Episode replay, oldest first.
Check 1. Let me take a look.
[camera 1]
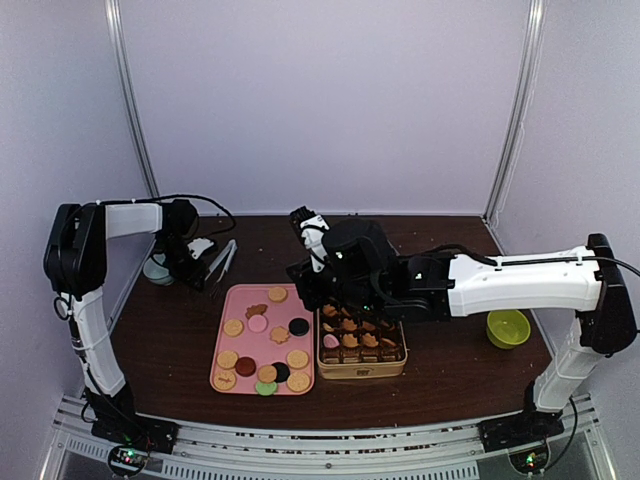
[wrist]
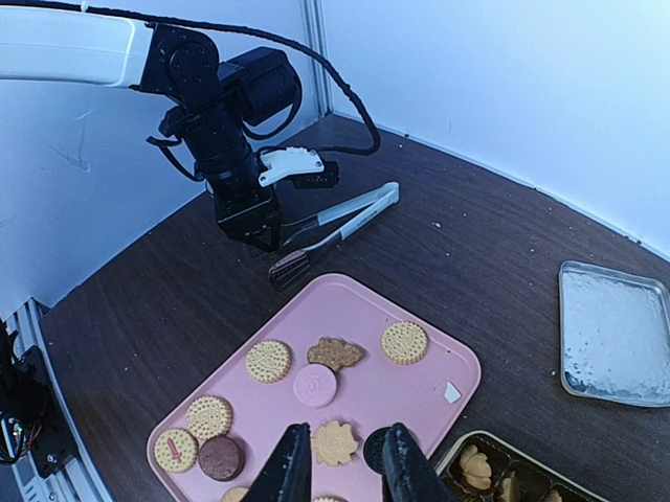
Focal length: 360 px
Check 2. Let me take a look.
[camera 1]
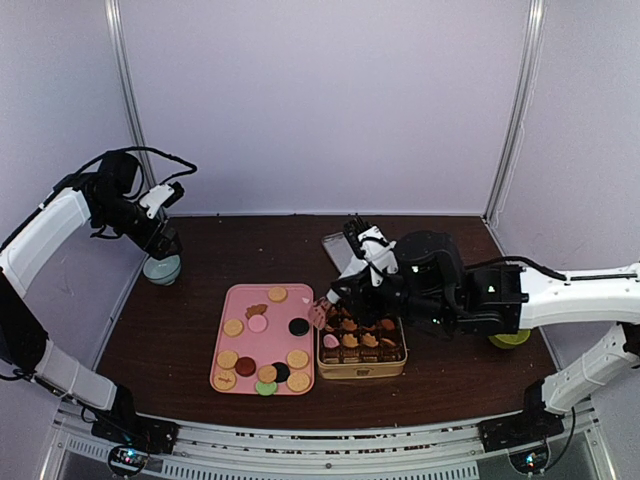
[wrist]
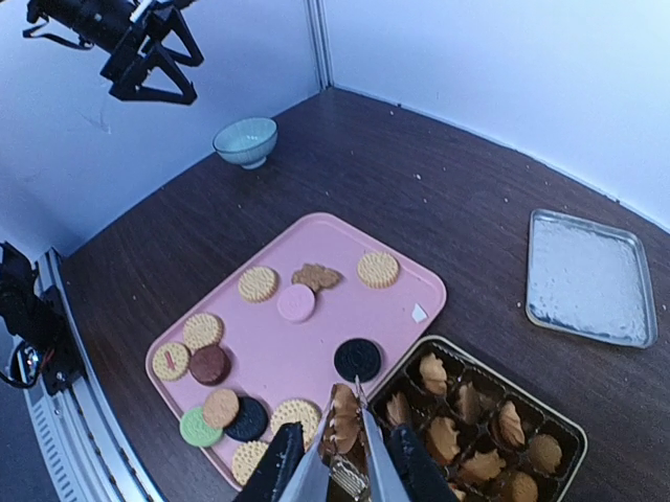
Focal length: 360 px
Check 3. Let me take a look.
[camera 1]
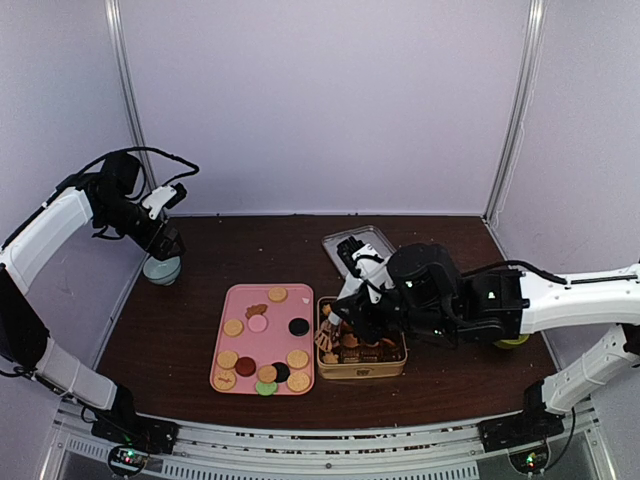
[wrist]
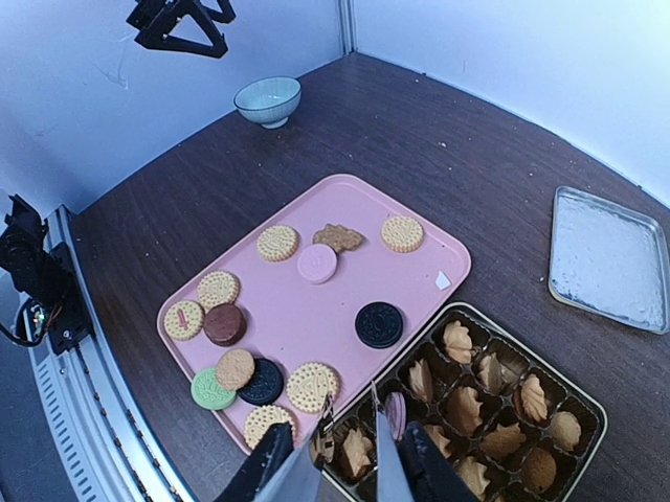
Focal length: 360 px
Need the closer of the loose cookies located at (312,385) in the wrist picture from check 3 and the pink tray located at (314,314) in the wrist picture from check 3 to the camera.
The loose cookies
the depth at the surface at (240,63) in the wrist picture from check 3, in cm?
63.1 cm
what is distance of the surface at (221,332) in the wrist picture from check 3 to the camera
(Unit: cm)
33.4 cm
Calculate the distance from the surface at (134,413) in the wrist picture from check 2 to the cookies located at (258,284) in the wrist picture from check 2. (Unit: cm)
21.5 cm
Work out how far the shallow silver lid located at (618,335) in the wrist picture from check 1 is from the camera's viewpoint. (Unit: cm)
32.8 cm
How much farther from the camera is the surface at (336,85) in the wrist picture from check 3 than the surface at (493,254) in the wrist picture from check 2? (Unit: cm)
22.8 cm
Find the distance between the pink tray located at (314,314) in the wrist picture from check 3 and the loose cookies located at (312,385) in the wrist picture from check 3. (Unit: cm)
7.7 cm
